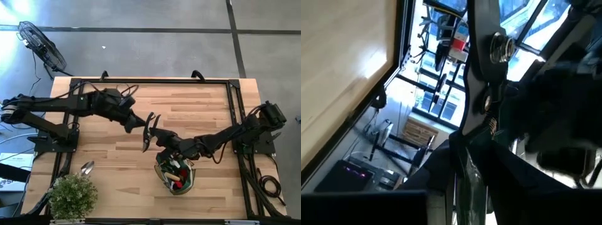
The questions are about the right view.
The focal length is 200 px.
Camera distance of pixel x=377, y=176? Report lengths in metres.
I'd say 3.06 m.

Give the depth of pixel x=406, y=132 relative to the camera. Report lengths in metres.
About 5.00 m.

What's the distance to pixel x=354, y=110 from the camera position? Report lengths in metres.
Somewhere near 0.53 m.

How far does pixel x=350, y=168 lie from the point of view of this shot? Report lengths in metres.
Somewhere near 2.81 m.

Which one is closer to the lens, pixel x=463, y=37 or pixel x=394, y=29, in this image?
Pixel x=394, y=29 is closer to the camera.

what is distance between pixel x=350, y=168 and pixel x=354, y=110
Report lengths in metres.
roughly 2.68 m

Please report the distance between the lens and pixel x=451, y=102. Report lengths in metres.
Around 5.05 m.

